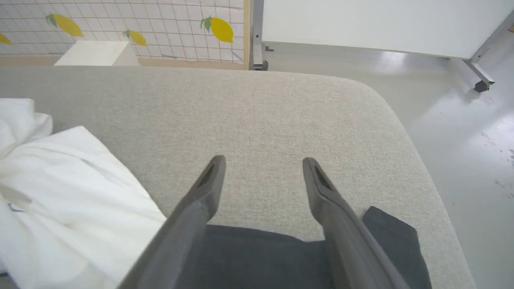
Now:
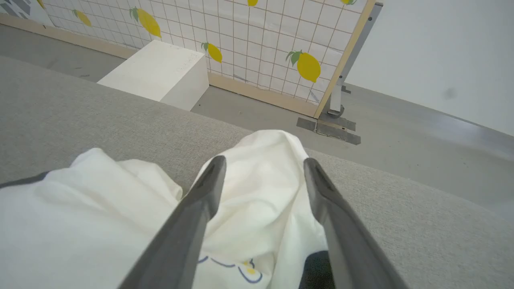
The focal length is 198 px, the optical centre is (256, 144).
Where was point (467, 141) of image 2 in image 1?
[374, 65]
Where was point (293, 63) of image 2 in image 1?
[208, 29]
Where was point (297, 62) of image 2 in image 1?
[211, 28]
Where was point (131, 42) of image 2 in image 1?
[57, 49]
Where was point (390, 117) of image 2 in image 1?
[310, 61]
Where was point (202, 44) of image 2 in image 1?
[124, 32]
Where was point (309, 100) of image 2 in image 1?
[235, 61]
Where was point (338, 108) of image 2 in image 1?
[260, 62]
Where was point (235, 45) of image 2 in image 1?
[153, 26]
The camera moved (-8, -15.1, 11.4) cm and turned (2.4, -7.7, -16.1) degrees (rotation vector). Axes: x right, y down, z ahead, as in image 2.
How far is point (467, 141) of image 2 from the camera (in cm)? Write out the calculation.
Match in image 1: (374, 65)
Lens distortion: too large to triangulate
Estimated depth ≈ 81.0 cm
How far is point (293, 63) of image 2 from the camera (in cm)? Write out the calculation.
Match in image 1: (208, 29)
Lens distortion: small
Corrected for the turn = (208, 29) rotated by (-2.4, 7.7, 16.1) degrees = (267, 36)
Parallax in y = 36 - 63 = -27 px
Pixels from centre = 36 - 144 = -108 px
Depth = (focal length × move down - pixels from centre × move ahead) / parallax = (198 × (-15.1) - (-108) × 11.4) / (-27) = (-2989.8 - (-1231.2)) / (-27) = -1758.6 / (-27) = 65.1 cm
